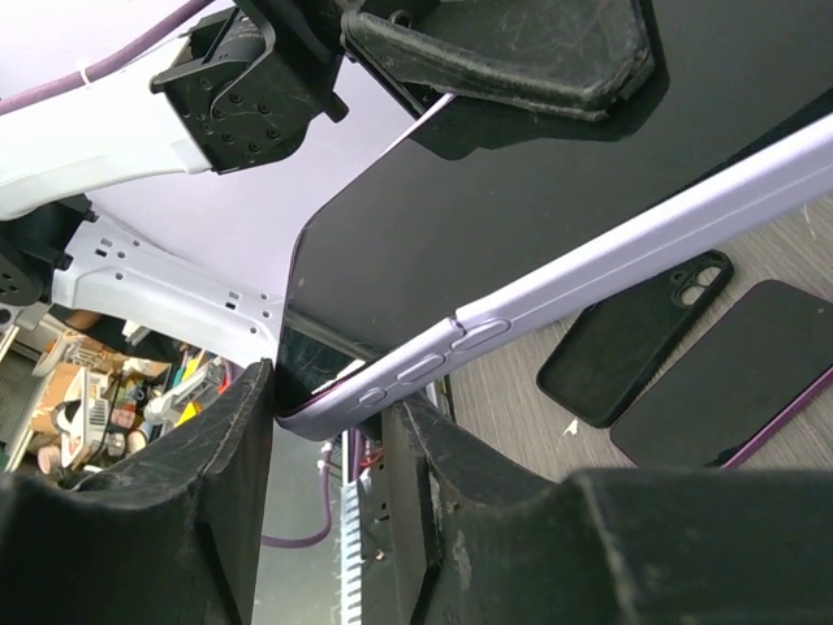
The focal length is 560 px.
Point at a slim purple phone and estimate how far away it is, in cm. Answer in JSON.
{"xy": [785, 339], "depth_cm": 33.1}
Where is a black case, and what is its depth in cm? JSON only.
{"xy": [625, 335], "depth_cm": 41.5}
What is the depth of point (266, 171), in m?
0.72
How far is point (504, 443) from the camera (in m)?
0.46
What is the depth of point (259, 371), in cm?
13.6
